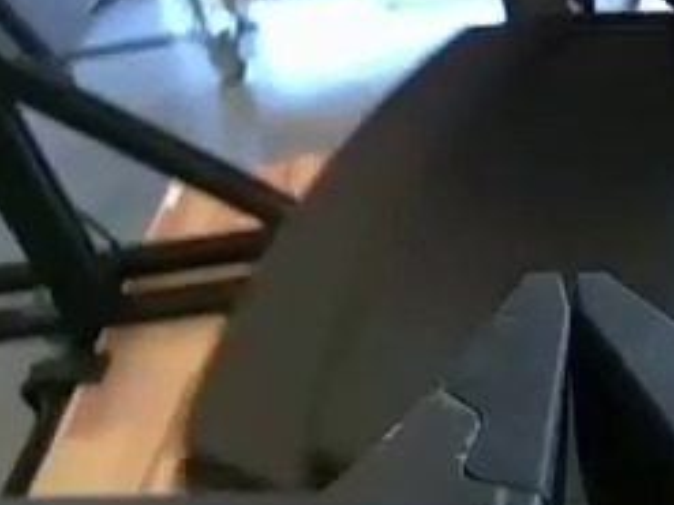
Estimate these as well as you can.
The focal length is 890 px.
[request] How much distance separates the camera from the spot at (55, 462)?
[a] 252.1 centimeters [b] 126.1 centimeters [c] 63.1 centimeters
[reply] c
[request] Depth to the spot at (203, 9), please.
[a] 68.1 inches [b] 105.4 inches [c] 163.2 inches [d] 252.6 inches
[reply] b
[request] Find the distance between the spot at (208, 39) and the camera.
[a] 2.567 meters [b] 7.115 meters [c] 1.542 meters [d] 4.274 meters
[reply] a
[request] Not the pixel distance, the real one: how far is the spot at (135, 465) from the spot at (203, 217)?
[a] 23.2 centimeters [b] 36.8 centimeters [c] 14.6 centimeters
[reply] a
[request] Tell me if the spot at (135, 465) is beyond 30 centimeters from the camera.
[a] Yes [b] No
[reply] a
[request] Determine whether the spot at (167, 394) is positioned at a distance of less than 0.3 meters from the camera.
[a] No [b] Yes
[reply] a
